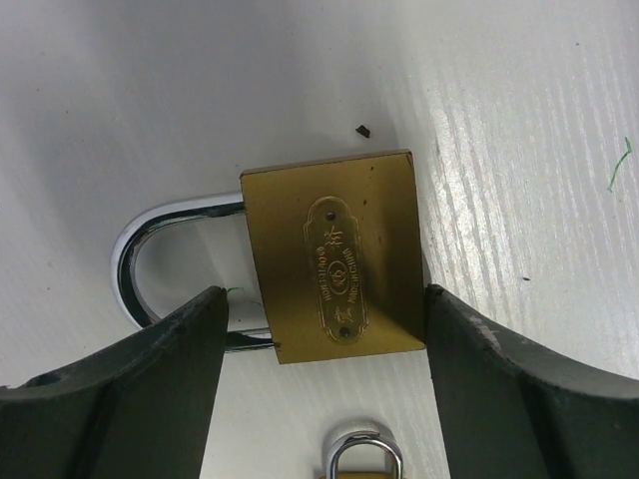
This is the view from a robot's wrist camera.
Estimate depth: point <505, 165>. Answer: 13.5 centimeters.
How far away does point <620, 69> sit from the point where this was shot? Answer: 12.5 centimeters.
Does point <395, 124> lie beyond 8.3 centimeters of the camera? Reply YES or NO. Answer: YES.
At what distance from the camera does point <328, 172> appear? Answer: 12.1 centimeters.
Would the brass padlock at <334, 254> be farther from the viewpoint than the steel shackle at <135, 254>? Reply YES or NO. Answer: NO.
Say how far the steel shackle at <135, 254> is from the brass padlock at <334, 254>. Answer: 7.1 centimeters.
